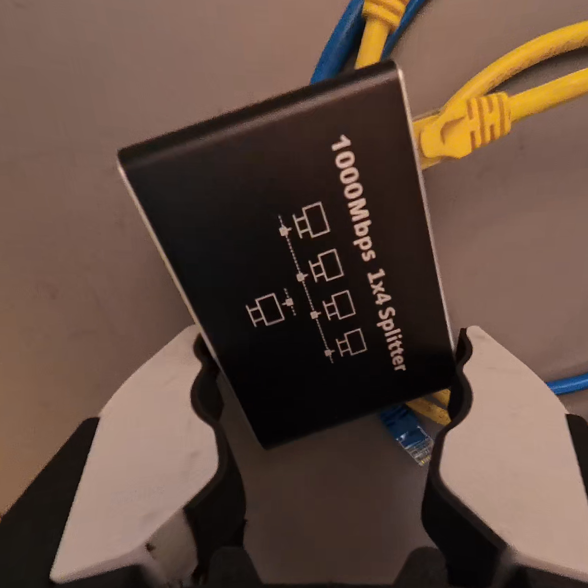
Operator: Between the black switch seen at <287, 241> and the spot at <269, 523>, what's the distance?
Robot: 0.147 metres
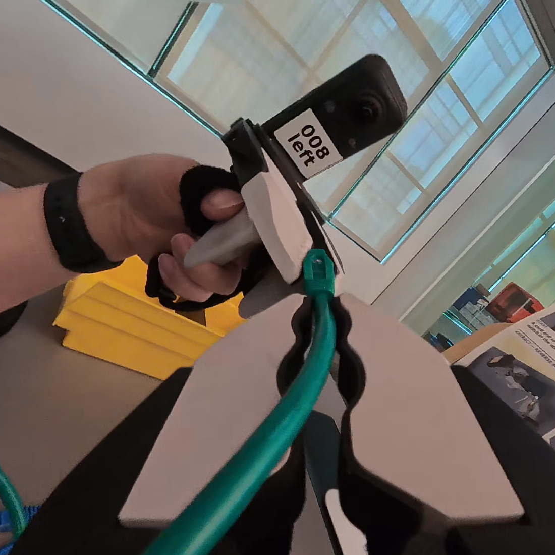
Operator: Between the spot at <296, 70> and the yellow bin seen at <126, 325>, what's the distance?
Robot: 2.785 metres
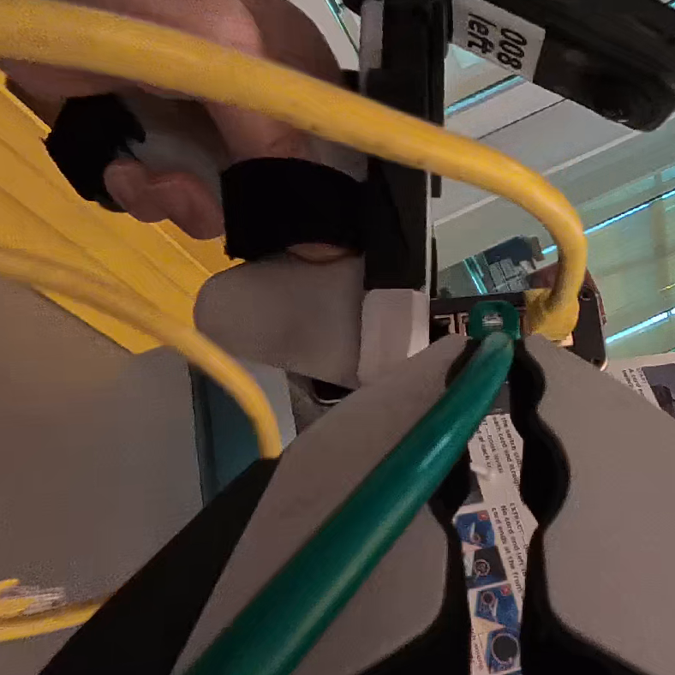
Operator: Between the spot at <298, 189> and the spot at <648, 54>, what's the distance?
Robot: 0.113 metres
